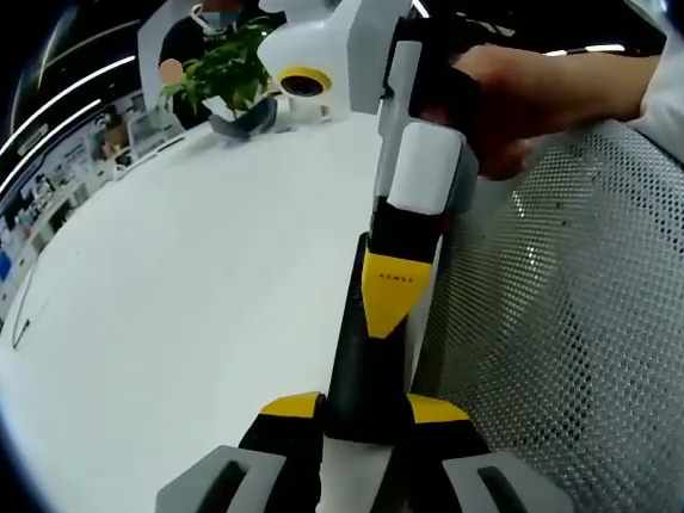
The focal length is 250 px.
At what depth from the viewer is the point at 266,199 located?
0.958 feet

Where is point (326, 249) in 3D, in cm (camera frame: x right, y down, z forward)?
(-1.3, -0.6, 21.6)

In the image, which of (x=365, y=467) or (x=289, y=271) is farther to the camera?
(x=289, y=271)

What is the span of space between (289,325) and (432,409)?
110 millimetres

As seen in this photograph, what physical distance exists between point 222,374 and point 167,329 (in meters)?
0.072

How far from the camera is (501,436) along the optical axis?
0.082m

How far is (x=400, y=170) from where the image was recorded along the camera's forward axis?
7.7cm

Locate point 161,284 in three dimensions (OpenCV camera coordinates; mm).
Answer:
(-180, 25, 203)

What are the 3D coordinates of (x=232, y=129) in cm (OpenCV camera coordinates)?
(-25.0, -28.3, 47.5)

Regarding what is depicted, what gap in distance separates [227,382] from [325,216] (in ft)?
0.580

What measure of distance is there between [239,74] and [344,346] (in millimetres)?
652

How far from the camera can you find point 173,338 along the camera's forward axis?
0.521 ft

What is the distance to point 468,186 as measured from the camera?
90mm

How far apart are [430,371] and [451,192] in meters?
0.112

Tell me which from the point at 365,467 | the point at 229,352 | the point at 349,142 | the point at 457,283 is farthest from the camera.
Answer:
the point at 349,142

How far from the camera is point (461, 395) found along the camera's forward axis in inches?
4.65

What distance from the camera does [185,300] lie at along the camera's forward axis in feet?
0.612

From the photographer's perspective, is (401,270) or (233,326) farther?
(233,326)

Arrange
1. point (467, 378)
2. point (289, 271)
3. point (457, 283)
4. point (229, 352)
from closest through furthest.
point (467, 378)
point (229, 352)
point (457, 283)
point (289, 271)

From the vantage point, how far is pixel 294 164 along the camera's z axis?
368 millimetres

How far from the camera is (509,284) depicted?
133 millimetres

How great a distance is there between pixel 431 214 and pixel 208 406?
0.162 metres

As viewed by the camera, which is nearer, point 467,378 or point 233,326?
point 467,378
